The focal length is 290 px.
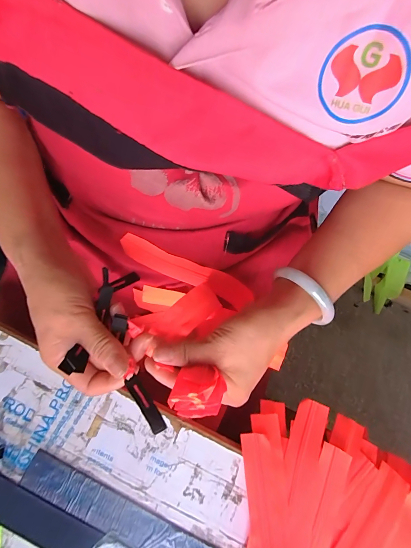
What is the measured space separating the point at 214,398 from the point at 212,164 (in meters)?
0.173

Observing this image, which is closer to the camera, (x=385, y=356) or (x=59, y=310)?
(x=59, y=310)

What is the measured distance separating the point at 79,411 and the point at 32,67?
0.320m

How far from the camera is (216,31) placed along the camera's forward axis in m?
0.144

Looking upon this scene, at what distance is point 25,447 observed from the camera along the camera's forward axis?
317 millimetres

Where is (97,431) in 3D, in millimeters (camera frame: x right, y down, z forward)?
(-119, 175, 323)

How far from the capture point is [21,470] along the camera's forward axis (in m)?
0.312

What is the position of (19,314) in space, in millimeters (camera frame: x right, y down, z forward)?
(-265, 58, 415)

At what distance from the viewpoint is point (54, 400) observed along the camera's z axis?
33.0 centimetres

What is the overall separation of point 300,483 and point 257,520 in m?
0.058

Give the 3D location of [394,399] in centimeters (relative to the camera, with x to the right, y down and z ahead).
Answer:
(67.9, 44.8, 104.7)

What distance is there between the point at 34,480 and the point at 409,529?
0.390 meters

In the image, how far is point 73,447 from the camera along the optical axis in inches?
12.57

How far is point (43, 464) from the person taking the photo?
12.33 inches

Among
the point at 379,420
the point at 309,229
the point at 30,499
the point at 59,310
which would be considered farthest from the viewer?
the point at 379,420

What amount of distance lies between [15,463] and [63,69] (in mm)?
372

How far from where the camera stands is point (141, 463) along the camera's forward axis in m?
0.317

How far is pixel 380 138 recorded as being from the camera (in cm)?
20.5

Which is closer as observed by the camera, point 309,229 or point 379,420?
point 309,229

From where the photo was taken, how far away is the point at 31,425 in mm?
323

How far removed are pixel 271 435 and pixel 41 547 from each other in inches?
10.31

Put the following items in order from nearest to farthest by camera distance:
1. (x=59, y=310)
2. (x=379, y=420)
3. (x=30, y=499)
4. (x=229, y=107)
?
(x=229, y=107), (x=59, y=310), (x=30, y=499), (x=379, y=420)

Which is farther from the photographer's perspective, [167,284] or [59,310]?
[167,284]
